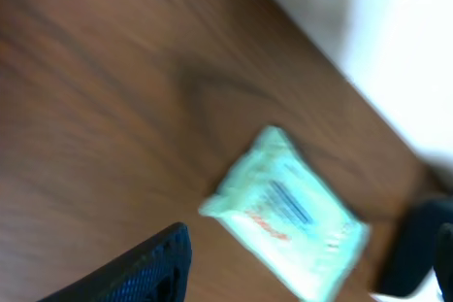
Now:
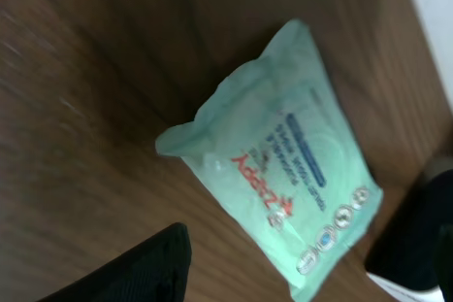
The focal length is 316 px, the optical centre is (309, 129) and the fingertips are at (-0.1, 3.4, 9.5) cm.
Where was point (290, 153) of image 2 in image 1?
[278, 205]
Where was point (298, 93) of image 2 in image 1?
[278, 168]
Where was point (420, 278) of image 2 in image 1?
[409, 286]
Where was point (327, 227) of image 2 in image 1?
[320, 253]
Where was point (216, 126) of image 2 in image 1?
[232, 194]
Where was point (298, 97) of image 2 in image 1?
[279, 170]
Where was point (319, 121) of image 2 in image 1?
[297, 182]
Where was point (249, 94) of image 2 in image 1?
[248, 173]
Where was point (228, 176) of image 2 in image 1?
[244, 223]
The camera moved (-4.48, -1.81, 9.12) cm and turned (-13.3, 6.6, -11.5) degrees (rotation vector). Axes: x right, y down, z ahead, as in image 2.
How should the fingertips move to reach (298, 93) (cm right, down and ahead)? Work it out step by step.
Same point in image 1: (278, 168)
Lens distortion: small
Without the rotation = (278, 168) rotated by (13.3, -6.6, 11.5) degrees = (241, 84)
Disparity in x = 241 - 298 = -57 px
Pixels from centre = 241 - 309 = -68 px
Depth = (focal length · move right - pixels from centre · move ahead) / disparity = (316 · (-4.48) - (-68) · 9.12) / (-57) = (-1415.68 - (-620.16)) / (-57) = -795.52 / (-57) = 14.0 cm
Right of the camera = (x - centre x) · depth / focal length = (298 - 309) · 14.0 / 316 = -0.5 cm
Down from the camera = (y - centre y) · depth / focal length = (93 - 129) · 14.0 / 316 = -1.6 cm
From the fingertips = (right, down, depth) - fingertips = (-0.5, -1.6, 14.0) - (-0.1, 3.4, 9.5) = (-0.4, -5.0, 4.5) cm
Between the fingers? no
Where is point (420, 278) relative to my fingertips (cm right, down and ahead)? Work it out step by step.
Same point in image 1: (409, 286)
Lens distortion: small
Without the rotation = (409, 286) rotated by (13.3, -6.6, 11.5) degrees = (341, 212)
Disparity in x = 341 - 420 = -79 px
Pixels from centre = 341 - 309 = 32 px
Depth = (focal length · move right - pixels from centre · move ahead) / disparity = (316 · (-4.48) - 32 · 9.12) / (-79) = (-1415.68 - 291.84) / (-79) = -1707.52 / (-79) = 21.6 cm
Right of the camera = (x - centre x) · depth / focal length = (420 - 309) · 21.6 / 316 = 7.6 cm
Down from the camera = (y - centre y) · depth / focal length = (278 - 129) · 21.6 / 316 = 10.2 cm
From the fingertips = (right, down, depth) - fingertips = (7.6, 10.2, 21.6) - (-0.1, 3.4, 9.5) = (7.7, 6.8, 12.1) cm
Between the fingers? no
